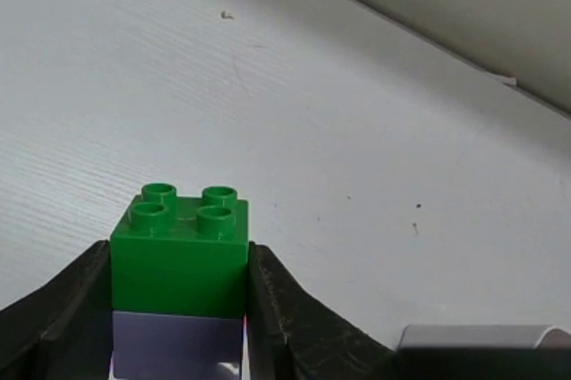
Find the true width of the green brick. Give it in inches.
Close to 1.2 inches.
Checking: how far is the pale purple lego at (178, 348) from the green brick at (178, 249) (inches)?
roughly 1.0 inches
